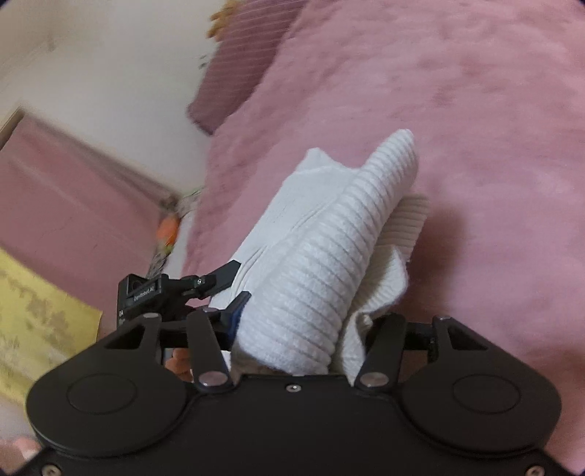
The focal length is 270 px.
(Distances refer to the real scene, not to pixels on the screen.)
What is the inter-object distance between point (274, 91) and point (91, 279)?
1298 mm

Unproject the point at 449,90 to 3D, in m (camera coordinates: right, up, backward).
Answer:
(0.180, 0.172, -0.245)

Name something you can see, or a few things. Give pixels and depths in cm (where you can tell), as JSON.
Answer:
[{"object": "yellow cloth", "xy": [37, 318]}, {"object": "pink panel", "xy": [73, 204], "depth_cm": 116.7}, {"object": "pink cover", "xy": [475, 128], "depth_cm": 19.5}, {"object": "mauve pillow", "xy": [238, 73], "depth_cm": 129.1}]

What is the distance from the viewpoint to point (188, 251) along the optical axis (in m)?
1.260

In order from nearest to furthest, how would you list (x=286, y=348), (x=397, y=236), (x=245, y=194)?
(x=286, y=348), (x=397, y=236), (x=245, y=194)

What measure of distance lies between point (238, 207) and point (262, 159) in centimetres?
20.0

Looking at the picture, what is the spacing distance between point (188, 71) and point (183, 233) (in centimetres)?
112.7

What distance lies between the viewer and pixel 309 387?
2.38 inches

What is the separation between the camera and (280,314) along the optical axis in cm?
8.9

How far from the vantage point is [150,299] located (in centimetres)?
21.8

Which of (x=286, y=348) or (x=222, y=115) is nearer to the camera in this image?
(x=286, y=348)

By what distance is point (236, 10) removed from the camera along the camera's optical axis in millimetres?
1086

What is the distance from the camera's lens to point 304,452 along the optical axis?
42mm

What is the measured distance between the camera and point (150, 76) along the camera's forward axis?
1.500 metres

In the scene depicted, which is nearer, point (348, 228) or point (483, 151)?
point (348, 228)

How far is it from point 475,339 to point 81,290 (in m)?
1.611

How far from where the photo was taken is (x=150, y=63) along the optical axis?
4.676 ft

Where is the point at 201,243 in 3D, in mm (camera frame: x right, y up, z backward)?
(-424, -23, -1195)
